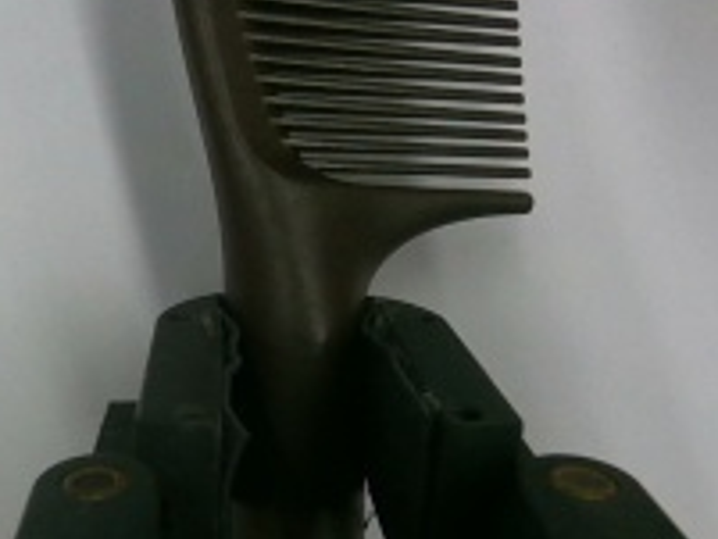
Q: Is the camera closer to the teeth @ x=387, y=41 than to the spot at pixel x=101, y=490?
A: No
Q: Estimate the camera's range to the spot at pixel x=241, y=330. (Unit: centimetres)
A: I'd estimate 8.9 cm.
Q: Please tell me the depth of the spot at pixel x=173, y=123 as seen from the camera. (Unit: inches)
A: 4.5 in.
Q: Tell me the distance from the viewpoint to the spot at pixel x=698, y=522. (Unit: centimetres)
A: 14.6 cm, roughly.
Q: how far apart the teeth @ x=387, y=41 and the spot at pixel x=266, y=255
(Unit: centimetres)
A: About 2.9 cm.
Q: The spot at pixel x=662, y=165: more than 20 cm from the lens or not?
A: No
